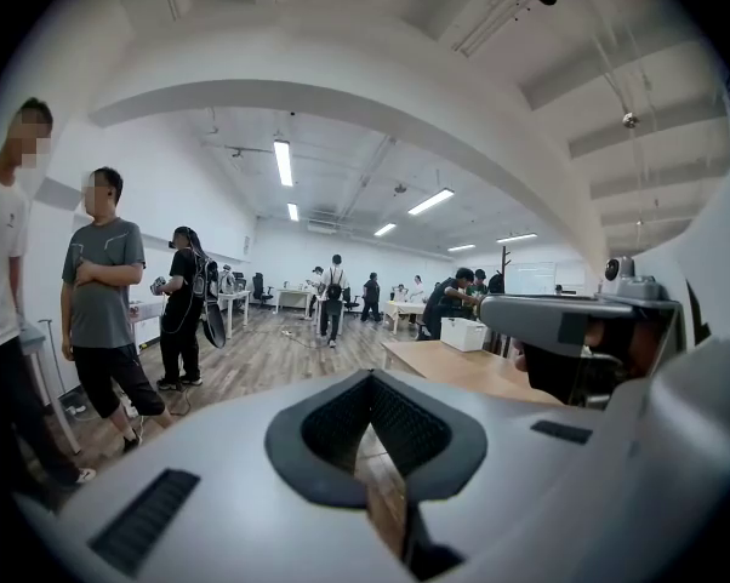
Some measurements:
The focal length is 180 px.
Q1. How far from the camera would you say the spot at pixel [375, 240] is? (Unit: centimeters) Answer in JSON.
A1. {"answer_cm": 626.1}

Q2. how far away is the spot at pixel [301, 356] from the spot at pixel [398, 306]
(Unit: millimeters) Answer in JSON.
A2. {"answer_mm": 2815}

